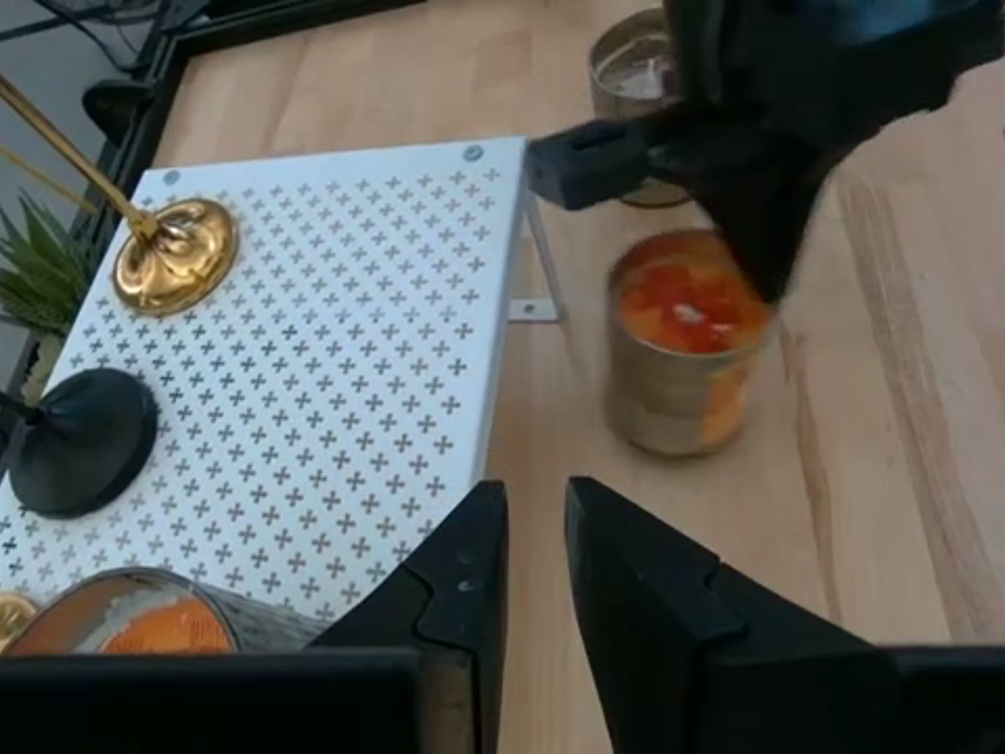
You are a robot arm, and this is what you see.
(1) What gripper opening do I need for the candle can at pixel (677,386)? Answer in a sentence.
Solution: From the image, the width of the candle can at pixel (677,386) is estimated at 6.6 cm.
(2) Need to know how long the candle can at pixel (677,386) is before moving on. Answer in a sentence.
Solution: The longest visible dimension of the candle can at pixel (677,386) is 11.1 cm.
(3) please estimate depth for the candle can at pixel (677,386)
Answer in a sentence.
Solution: From where the picture was taken, the candle can at pixel (677,386) is about 31.2 cm away.
